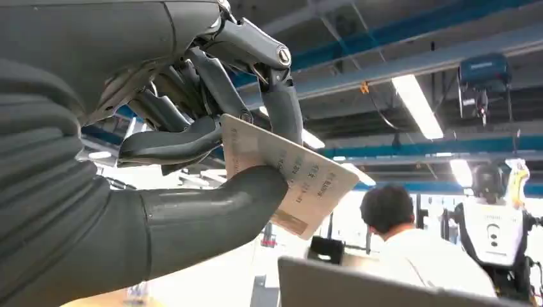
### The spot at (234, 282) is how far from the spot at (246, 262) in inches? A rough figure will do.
Roughly 2 inches.

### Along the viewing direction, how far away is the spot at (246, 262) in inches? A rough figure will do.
Roughly 24 inches.

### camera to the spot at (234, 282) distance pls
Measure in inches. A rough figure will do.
Roughly 23 inches.

